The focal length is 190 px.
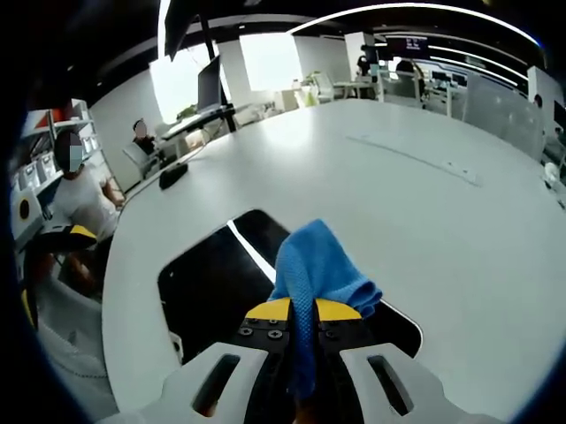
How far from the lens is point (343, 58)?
4.300 m

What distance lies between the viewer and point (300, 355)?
0.080 m

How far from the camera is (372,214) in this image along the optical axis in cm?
19.2

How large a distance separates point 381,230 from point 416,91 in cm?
198.3

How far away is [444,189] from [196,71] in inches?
188.61

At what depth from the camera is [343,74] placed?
4.536 meters

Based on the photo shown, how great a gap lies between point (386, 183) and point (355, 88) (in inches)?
162.26

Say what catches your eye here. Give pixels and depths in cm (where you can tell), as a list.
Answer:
- mirror [212, 283]
- cloth [318, 269]: 11.9 cm

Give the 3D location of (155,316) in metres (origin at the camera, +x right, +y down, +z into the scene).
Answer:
(-0.146, 0.105, 0.132)

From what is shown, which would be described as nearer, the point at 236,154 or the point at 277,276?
the point at 277,276

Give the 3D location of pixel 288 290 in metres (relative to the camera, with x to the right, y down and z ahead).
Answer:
(-0.004, 0.046, 0.111)

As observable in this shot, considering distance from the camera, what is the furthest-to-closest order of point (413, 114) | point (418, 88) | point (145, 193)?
point (418, 88), point (413, 114), point (145, 193)

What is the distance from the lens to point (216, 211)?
24.8 cm

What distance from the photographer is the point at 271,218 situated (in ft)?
0.680

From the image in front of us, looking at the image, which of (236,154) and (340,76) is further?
(340,76)

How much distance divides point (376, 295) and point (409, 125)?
0.520 metres

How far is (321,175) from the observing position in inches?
10.58

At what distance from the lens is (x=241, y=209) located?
23.9cm
